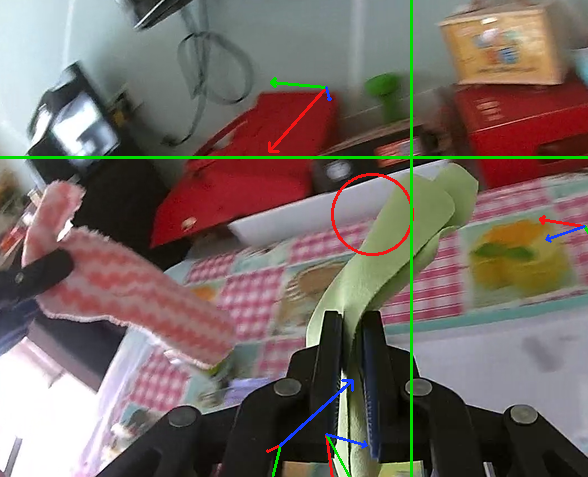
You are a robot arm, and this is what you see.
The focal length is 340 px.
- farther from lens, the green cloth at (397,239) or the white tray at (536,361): the white tray
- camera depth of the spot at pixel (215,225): 0.689 m
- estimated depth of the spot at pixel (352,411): 0.106 m
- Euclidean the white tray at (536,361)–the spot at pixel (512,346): 0.027 m
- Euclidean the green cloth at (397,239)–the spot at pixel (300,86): 0.704 m
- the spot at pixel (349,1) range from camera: 0.565 m
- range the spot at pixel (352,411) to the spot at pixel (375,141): 0.423 m
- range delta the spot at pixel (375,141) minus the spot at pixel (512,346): 0.229 m
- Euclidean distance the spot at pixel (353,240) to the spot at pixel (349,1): 0.494 m
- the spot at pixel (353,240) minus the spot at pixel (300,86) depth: -0.269 m
